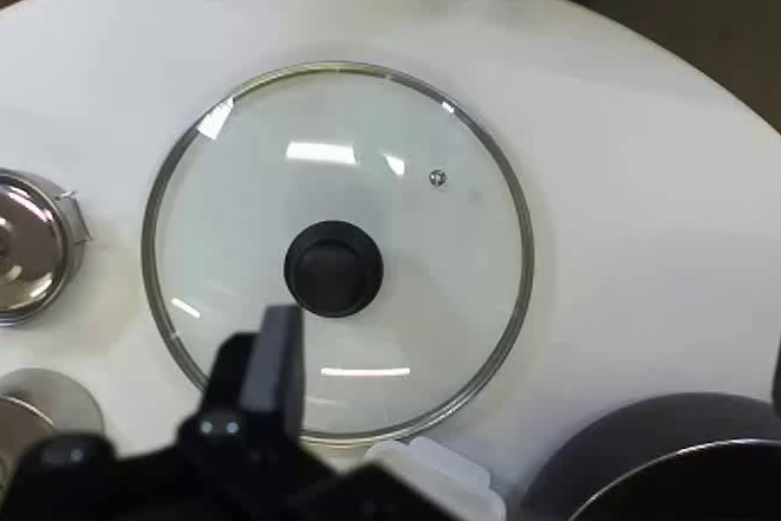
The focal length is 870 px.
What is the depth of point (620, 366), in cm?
55.9
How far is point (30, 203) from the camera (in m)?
0.524
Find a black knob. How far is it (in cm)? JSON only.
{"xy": [333, 260], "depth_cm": 49.6}
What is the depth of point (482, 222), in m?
0.549
